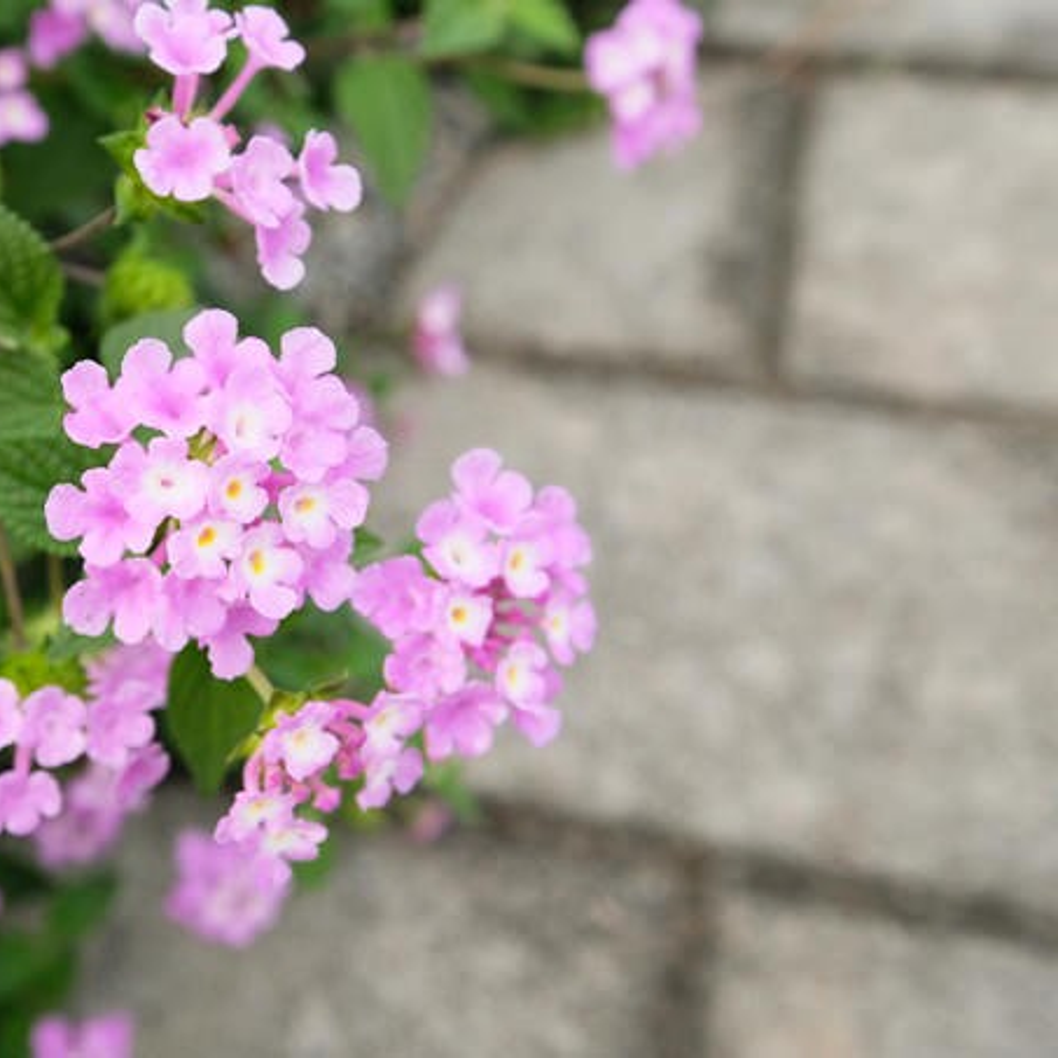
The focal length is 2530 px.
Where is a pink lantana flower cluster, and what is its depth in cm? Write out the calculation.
Position in the image: (213, 491)
Opposite edges: (124, 641), (307, 328)
Size in pixels = sqrt((307 - 124)^2 + (641 - 328)^2) = 363 px
Actual size ≈ 3.6 cm
Depth = focal length * actual size / size in pixels = 2530 * 3.6 / 363 = 25.1 cm
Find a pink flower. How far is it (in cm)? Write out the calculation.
Position in the image: (225, 891)
Opposite edges: (176, 869), (279, 912)
Size in pixels = sqrt((279 - 176)^2 + (912 - 869)^2) = 112 px
Actual size ≈ 1.7 cm
Depth = focal length * actual size / size in pixels = 2530 * 1.7 / 112 = 38.4 cm
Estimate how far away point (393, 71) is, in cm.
40.5
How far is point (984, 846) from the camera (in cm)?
40.9
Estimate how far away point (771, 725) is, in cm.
42.9
